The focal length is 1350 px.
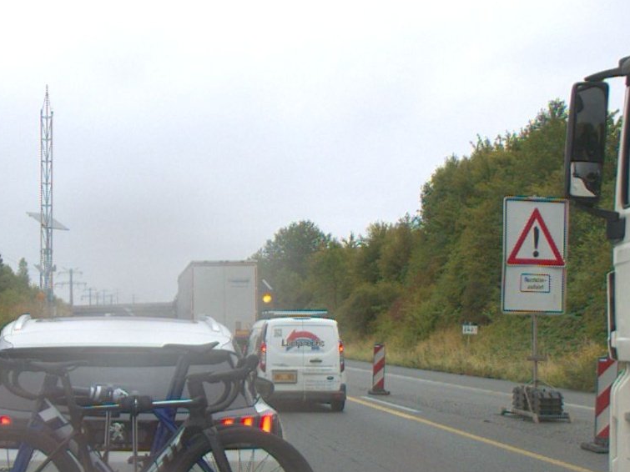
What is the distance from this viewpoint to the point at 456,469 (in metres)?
15.1

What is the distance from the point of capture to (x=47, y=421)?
556 centimetres

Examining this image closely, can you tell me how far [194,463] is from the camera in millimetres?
5434

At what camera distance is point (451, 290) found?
256 feet

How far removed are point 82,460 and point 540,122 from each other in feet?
213

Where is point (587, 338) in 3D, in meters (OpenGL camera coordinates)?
(9.27, -3.40, -47.67)

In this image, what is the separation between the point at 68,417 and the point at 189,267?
4635 cm

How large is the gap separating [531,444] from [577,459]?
7.14ft

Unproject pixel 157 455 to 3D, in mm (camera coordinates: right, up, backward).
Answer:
(-713, -951, -6040)

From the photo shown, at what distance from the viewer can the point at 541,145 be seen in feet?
230

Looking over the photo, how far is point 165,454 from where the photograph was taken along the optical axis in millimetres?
5732

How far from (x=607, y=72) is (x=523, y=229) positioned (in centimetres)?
1816

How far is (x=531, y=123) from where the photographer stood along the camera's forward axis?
69.9m

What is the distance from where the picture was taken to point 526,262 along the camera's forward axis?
82.5 feet

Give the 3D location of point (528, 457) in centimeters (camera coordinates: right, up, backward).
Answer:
(262, -261, -1690)

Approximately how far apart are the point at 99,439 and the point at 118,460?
170 millimetres

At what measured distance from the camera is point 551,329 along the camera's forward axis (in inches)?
2063
